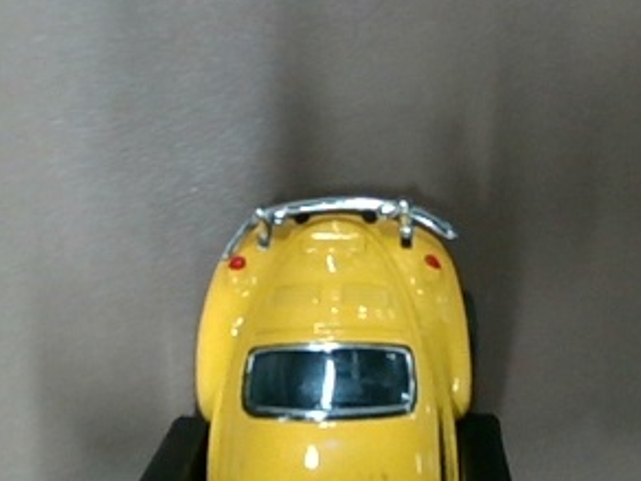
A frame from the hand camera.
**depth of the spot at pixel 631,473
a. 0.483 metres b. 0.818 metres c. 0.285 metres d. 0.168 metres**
d

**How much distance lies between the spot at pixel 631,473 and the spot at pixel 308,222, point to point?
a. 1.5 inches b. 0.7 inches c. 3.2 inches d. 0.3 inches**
c

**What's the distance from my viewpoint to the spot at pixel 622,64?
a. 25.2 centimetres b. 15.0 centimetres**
b

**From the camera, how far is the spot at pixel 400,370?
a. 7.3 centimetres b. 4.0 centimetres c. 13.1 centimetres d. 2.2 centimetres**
c

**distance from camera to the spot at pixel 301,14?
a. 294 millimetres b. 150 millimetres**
b

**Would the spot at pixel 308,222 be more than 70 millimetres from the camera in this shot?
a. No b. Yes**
b

